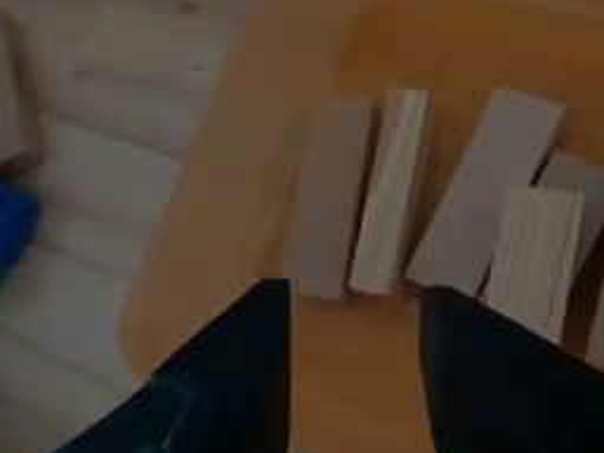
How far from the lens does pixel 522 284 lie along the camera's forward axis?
23.9 cm

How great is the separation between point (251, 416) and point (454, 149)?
8.92 inches

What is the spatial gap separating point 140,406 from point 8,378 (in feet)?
0.925

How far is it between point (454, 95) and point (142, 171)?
13.3 cm

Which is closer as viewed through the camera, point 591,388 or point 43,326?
point 591,388

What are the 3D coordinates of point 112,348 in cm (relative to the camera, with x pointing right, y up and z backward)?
(-7.7, -4.9, -31.3)

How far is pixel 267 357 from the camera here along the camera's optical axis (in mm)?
82

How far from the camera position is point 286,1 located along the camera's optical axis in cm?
27.7

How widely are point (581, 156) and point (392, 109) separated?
6.8cm

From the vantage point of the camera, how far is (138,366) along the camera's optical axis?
0.800 feet

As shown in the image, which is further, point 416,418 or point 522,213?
point 416,418

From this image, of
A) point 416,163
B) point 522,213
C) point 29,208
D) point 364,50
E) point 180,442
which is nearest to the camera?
point 180,442

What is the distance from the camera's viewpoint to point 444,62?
29.3 centimetres

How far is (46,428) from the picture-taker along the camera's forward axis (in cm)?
31.5

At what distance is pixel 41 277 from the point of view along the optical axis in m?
0.330

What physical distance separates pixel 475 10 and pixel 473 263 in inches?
4.06

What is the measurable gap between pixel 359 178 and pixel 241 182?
0.158 ft

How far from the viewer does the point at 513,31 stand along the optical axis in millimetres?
286

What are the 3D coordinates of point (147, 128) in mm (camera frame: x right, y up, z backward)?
(-67, 43, -329)

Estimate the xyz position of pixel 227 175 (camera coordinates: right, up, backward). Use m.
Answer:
(-0.027, 0.019, -0.282)

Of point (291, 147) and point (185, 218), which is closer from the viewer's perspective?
point (185, 218)

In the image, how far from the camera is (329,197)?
11.01 inches

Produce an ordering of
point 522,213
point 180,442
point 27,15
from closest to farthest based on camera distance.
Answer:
point 180,442 → point 522,213 → point 27,15
